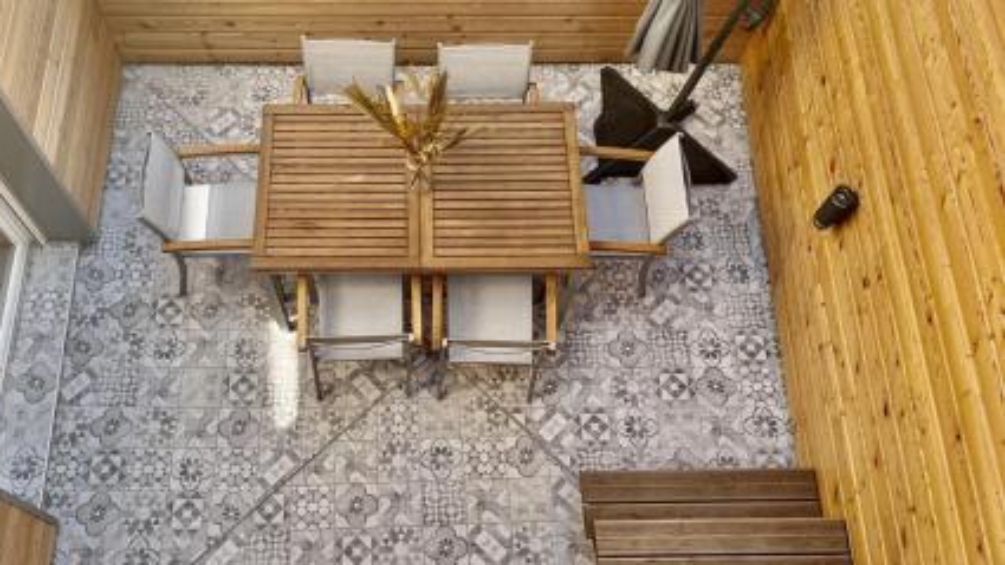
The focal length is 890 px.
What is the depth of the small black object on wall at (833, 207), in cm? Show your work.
Opposite edges: (852, 188), (817, 229)
True size: about 22.1 cm
Apparent size = sqrt((852 - 817)^2 + (229 - 188)^2) = 54 px
Distance from the camera = focal length * true size / apparent size = 890 * 22.1 / 54 = 364.2 cm
